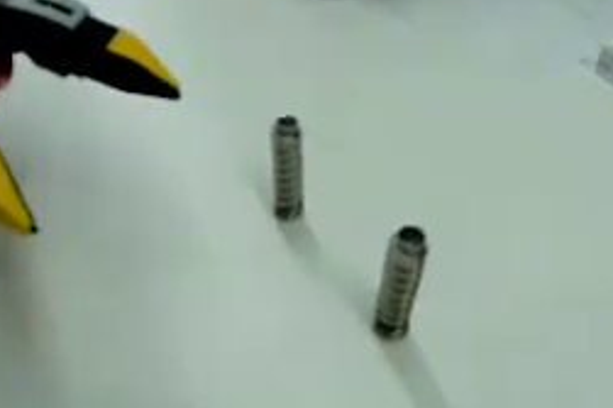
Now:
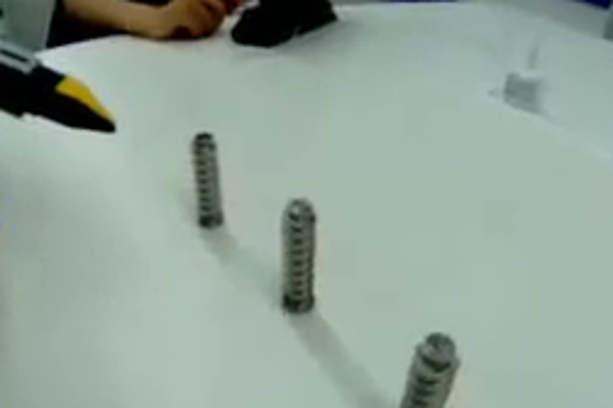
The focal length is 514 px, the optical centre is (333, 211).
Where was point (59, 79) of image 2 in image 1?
[111, 34]
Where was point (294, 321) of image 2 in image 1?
[385, 345]
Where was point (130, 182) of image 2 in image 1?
[196, 150]
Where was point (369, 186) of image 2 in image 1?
[462, 174]
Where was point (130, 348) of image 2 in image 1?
[201, 373]
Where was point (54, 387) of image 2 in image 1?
out of view
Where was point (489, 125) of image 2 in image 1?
[581, 103]
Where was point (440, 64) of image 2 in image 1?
[524, 21]
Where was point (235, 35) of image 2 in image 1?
out of view
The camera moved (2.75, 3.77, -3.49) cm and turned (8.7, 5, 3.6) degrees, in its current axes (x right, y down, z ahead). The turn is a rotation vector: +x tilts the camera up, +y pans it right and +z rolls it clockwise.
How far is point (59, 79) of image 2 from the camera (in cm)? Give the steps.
In image 1: (111, 34)
Lens distortion: too large to triangulate
Estimated depth ≈ 27.7 cm
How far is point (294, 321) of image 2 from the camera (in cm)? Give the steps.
In image 1: (385, 345)
Lens distortion: small
With the camera's turn undone = (385, 345) rotated by (-8.7, -5, -3.6) degrees = (353, 429)
Disparity in y = 429 - 321 = 108 px
Pixels from centre = 429 - 211 = 218 px
Depth = (focal length * move down - pixels from centre * move ahead) / disparity = (514 * 3.77 - 218 * (-3.49)) / 108 = (1937.78 - (-760.82)) / 108 = 2698.6 / 108 = 25.0 cm
